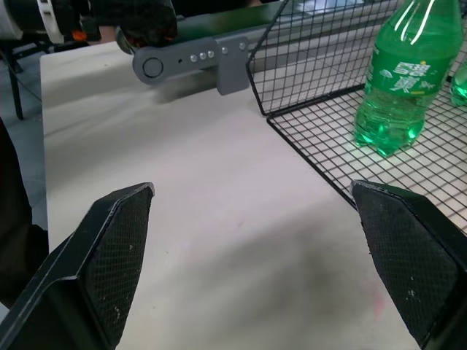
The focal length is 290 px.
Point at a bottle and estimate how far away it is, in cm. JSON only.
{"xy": [419, 41], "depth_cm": 20.9}
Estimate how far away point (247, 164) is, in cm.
27.7
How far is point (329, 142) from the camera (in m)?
0.30
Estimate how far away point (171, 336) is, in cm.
17.0
